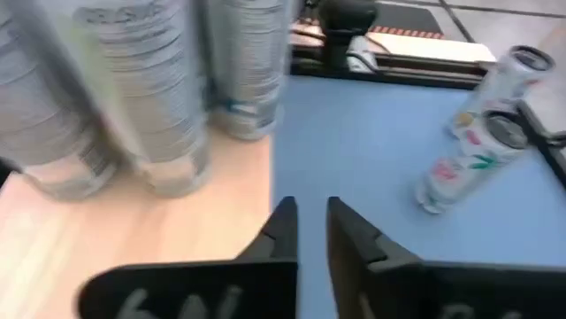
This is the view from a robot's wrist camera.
Tell me the distance from the viewpoint to pixel [188, 237]. I need it in m. Answer in JSON. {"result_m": 0.200}
If I drew a straight line from pixel [424, 170] to pixel [433, 33], how long would it be, in m? Answer in JSON. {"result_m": 2.557}
Of pixel [212, 198] and pixel [87, 159], which sits deeper in the scene? Answer in JSON. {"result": "pixel [212, 198]"}
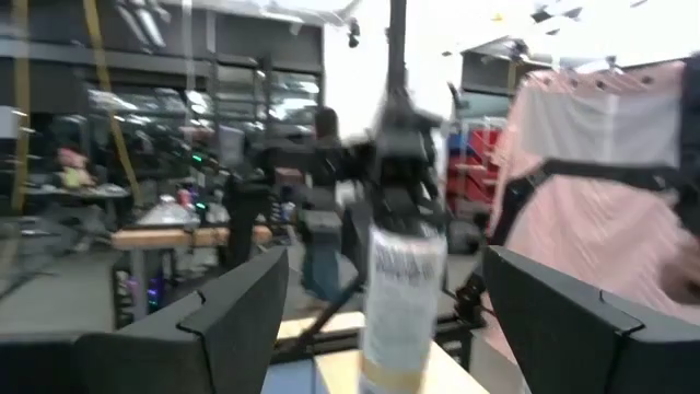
Tell me the distance from the viewpoint to pixel [31, 340]. I need it in m. Answer in JSON. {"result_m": 0.036}
If I drew a straight line from pixel [31, 340] to pixel [415, 298], how long would it be, in m? Answer in JSON. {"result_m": 0.264}
Of pixel [66, 128] and pixel [541, 269], which sits deeper in the scene? Answer in JSON. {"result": "pixel [66, 128]"}
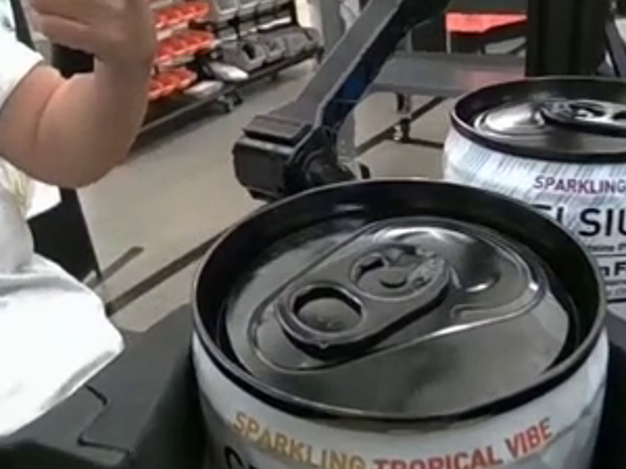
Tell me the distance from the viewpoint to pixel [228, 397]. I need it in m. Answer in JSON. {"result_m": 0.081}
If I drew a straight line from pixel [599, 386] to pixel [184, 224], how long would it be, in m? Answer in JSON. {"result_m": 2.524}
Of pixel [599, 386] and pixel [184, 224], which sits deeper in the scene? Answer in JSON. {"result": "pixel [184, 224]"}
